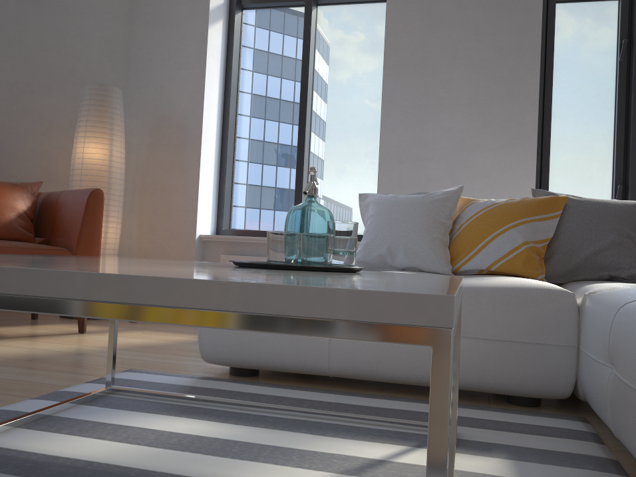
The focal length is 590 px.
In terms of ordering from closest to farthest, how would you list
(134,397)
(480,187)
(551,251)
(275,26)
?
(134,397)
(551,251)
(480,187)
(275,26)

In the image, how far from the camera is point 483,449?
149 cm

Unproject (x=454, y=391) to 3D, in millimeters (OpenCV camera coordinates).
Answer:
(374, 419, 1612)

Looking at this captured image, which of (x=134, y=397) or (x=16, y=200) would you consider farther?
(x=16, y=200)

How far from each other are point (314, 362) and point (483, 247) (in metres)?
0.95

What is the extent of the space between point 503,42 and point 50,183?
10.6ft

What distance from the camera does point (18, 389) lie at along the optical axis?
6.29 ft

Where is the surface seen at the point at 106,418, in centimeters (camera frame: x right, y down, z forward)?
(-57, 49, 160)

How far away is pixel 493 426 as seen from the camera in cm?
171

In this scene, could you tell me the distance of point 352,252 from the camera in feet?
4.64

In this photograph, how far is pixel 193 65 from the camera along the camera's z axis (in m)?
4.33

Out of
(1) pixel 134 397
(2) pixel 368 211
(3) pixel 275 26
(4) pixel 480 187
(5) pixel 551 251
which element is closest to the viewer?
(1) pixel 134 397

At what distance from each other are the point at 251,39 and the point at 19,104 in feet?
5.85

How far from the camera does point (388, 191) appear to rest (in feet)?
12.9

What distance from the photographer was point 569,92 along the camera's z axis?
411 cm

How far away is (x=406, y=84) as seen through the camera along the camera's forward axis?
3929 millimetres

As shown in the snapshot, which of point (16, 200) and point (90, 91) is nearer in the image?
point (16, 200)

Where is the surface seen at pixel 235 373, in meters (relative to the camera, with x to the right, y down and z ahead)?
(-0.32, 0.52, 2.29)

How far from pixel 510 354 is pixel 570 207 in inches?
39.1

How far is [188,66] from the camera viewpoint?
14.2 ft

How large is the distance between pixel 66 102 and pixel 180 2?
1110mm

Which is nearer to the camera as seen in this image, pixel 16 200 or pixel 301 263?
pixel 301 263

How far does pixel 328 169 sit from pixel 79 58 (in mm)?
1982
